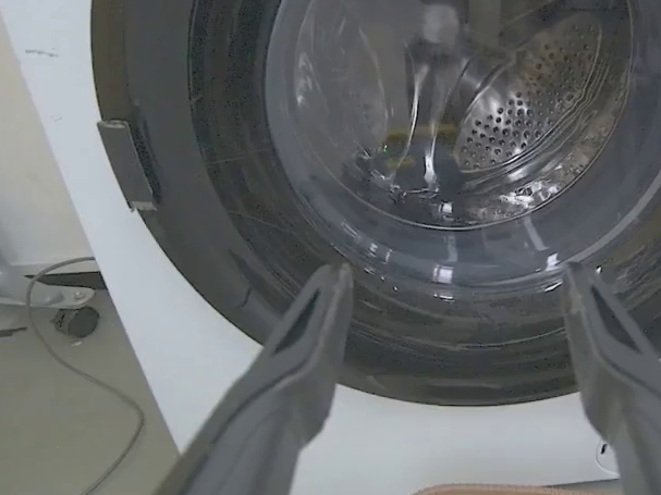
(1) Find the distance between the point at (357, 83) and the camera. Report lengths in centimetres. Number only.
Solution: 40
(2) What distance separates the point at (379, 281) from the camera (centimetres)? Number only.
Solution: 45
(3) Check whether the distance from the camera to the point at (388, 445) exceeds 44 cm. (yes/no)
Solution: yes
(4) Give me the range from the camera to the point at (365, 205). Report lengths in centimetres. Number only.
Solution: 45
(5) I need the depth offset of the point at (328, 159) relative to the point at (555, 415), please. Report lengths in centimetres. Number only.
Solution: -9
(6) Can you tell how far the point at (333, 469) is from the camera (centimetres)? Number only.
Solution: 58
